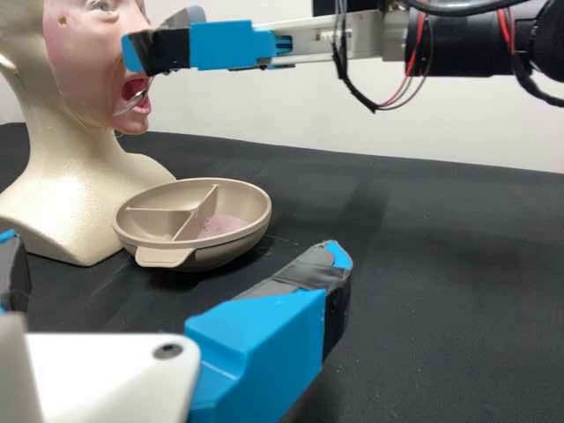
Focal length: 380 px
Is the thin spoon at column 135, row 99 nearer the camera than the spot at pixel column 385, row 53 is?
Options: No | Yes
No

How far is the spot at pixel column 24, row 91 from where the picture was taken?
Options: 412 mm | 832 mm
412 mm

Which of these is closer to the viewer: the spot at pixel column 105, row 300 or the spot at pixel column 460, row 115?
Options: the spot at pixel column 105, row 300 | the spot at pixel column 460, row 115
the spot at pixel column 105, row 300

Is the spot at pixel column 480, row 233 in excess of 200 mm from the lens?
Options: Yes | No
Yes

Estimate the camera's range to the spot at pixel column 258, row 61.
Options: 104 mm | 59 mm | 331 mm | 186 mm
331 mm

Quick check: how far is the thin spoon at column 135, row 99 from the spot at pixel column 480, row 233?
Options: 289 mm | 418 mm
418 mm

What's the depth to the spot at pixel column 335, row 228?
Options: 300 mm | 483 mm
483 mm

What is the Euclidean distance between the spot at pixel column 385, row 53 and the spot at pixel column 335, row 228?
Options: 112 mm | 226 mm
226 mm

